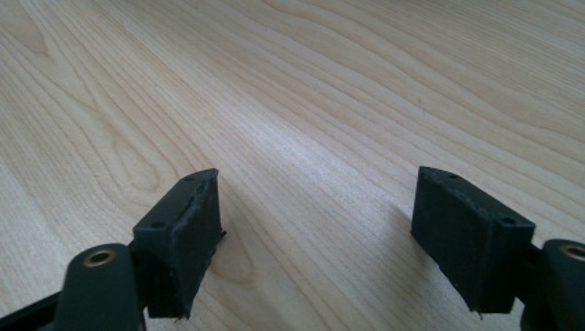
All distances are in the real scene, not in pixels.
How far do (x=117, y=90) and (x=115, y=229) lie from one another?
0.228 ft

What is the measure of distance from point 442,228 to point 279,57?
11.1 cm

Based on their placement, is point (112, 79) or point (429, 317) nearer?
point (429, 317)

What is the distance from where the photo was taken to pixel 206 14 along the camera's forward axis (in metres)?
0.17

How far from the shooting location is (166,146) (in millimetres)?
123

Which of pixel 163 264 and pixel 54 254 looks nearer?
pixel 163 264

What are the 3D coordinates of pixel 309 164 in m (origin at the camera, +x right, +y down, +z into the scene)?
(0.007, 0.000, 0.119)

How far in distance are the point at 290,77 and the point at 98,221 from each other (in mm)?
99

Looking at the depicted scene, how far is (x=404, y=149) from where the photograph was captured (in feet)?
0.40

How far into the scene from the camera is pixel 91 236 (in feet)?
0.34

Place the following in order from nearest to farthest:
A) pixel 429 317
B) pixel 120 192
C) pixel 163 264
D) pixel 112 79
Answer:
pixel 163 264 < pixel 429 317 < pixel 120 192 < pixel 112 79

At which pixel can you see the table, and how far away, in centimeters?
(311, 104), 13.5 centimeters

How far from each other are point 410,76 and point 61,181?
156 mm

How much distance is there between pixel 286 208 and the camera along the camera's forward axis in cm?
10.9

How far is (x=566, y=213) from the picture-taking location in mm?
108

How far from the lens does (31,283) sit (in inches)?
3.79

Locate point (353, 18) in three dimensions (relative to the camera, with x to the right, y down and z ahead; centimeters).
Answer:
(3.4, -8.2, 16.6)

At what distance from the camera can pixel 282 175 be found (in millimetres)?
116
